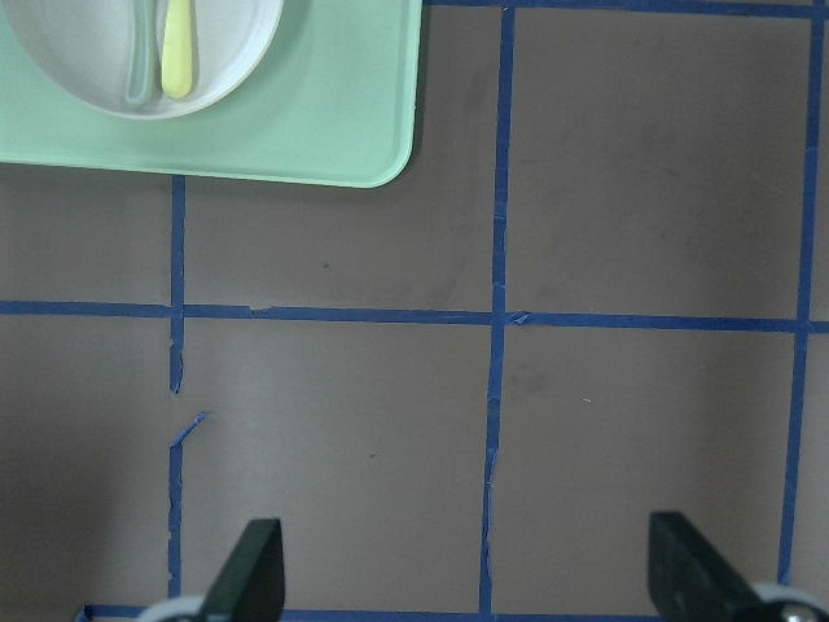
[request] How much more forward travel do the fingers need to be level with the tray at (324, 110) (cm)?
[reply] 30.6cm
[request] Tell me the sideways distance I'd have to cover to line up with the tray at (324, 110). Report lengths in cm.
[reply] 8.4cm left
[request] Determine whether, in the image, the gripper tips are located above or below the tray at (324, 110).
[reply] below
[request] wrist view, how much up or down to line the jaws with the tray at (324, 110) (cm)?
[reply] 17.8cm up
